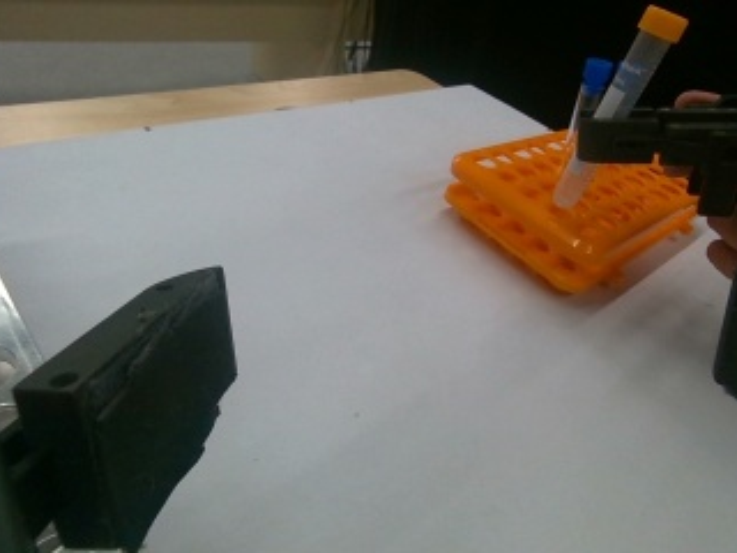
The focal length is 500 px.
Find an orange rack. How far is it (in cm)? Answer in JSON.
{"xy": [576, 217], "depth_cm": 32.3}
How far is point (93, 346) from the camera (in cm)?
6.4
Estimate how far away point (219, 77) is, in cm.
208.9
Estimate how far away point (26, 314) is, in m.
0.226
